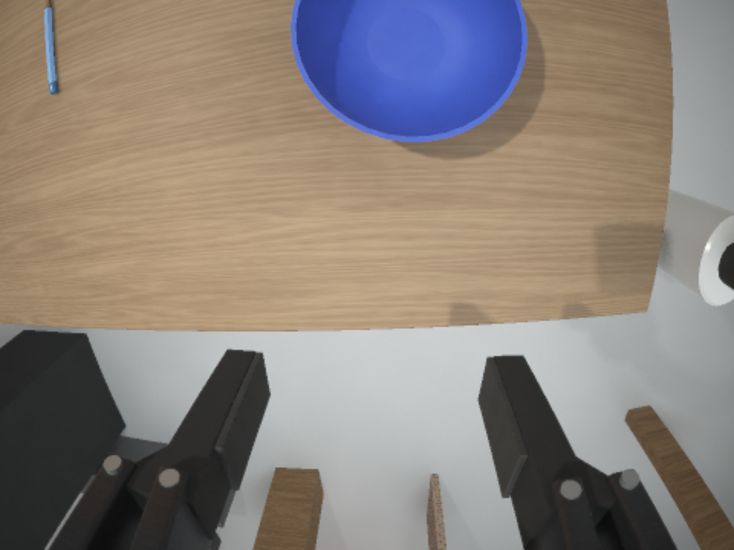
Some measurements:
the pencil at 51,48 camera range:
21.4 centimeters
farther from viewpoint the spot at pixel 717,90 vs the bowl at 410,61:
the spot at pixel 717,90
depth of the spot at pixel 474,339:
124.0 centimeters
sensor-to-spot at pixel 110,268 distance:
29.4 centimeters
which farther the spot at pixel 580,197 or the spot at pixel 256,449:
the spot at pixel 256,449
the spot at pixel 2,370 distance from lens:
102.0 centimeters
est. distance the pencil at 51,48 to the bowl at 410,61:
30.1 centimeters
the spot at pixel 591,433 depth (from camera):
140.3 centimeters
